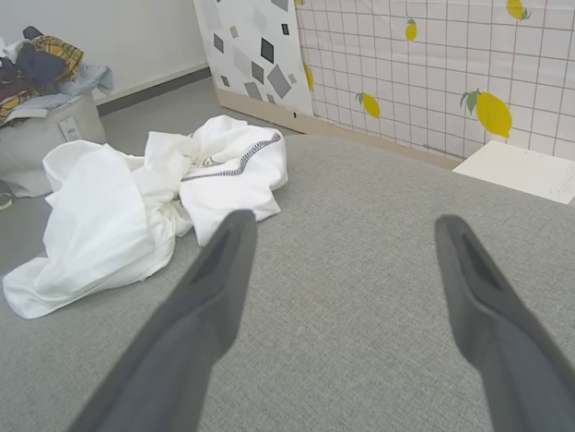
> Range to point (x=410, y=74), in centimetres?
~101.2 cm.
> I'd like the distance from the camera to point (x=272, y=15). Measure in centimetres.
~127.1 cm.
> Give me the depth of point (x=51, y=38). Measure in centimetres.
~130.3 cm.
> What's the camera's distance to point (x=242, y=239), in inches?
~4.1 in.
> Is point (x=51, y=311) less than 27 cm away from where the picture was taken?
No.
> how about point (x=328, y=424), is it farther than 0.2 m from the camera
Yes.
